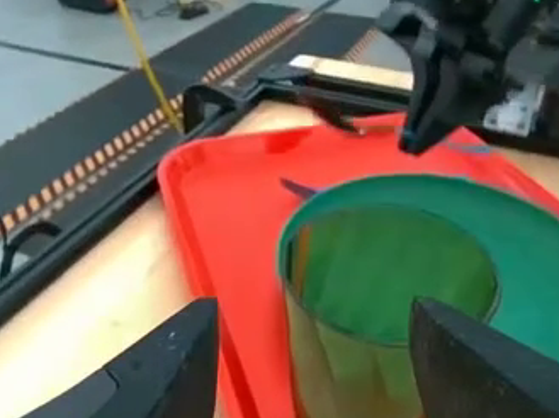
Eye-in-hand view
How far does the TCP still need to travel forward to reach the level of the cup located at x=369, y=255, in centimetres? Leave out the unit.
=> 15.8
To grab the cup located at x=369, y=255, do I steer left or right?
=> right
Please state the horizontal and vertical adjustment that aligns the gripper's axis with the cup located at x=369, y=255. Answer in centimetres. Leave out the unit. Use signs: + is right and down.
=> 4.2, 4.9
